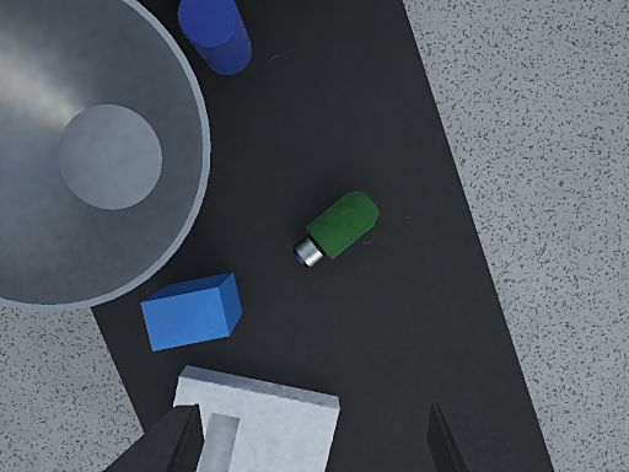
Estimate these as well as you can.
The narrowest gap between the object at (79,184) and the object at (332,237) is 6cm.
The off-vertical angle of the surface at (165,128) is 42°.
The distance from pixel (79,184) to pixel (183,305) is 10cm.
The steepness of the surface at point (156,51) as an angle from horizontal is 63°.
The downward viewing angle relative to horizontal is 84°.
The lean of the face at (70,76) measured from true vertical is 41°.
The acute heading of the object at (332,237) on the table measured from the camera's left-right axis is 39°.
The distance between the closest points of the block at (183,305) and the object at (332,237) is 4cm.
